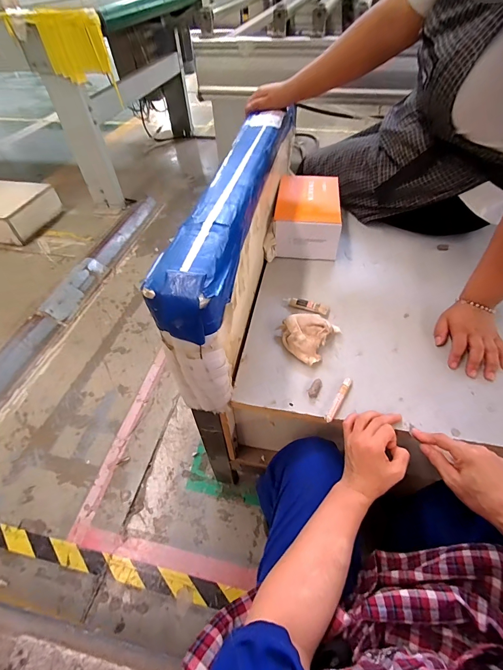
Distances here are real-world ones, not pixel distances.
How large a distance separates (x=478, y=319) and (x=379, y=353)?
191mm

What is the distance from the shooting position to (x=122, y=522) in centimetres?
87.3

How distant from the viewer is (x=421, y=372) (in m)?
0.554

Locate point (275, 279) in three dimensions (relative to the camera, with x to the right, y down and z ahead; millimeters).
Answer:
(55, -127, 726)

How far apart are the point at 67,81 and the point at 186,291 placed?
1.797 metres

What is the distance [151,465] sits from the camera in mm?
974

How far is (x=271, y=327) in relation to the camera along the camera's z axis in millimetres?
635

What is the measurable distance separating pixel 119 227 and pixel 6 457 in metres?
1.272

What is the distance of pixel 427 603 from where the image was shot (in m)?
0.379

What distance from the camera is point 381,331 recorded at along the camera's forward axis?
0.623 meters

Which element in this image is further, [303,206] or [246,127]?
[303,206]

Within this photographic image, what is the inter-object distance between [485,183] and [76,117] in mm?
1863

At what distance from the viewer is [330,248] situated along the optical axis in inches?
29.25

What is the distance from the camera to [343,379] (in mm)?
552

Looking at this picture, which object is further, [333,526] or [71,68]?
[71,68]

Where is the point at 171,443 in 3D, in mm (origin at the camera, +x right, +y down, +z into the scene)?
(-258, 346, 1013)

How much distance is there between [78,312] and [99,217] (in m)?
0.973

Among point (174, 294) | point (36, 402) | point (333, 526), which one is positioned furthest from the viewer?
point (36, 402)

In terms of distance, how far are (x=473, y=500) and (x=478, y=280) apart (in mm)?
382

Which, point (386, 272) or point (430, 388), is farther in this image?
point (386, 272)

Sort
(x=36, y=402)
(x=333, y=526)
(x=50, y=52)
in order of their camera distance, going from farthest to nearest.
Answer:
(x=50, y=52), (x=36, y=402), (x=333, y=526)

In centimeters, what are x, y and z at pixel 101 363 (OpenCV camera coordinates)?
(-58.4, 11.2, 123.2)

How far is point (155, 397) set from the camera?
44.06 inches
